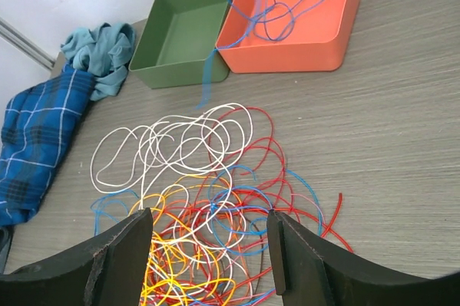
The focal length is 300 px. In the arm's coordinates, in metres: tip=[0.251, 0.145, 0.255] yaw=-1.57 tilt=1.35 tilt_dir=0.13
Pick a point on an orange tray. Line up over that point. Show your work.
Orange tray: at (316, 46)
Where the gripper would land: (313, 279)
Offset right in the picture ≈ 0.054 m
Offset up in the picture ≈ 0.277 m
Picture right, in the arm's axes = (cos(yaw), sin(yaw)) = (cos(-1.57), sin(-1.57)) = (0.001, -1.000)
Picture up, in the arm's axes = (-sin(yaw), cos(yaw)) = (1.000, 0.001)
Move = offset right × picture right + offset up × picture up = 0.054 × (0.001, -1.000) + 0.277 × (1.000, 0.001) = (0.277, -0.054) m
Goal = tip + move = (0.251, 0.145) + (0.277, -0.054) = (0.528, 0.091) m
Distance to move = √(0.277² + (-0.054)²) = 0.282 m
Already lined up (within 0.02 m)? 0.282 ≥ 0.02, so no
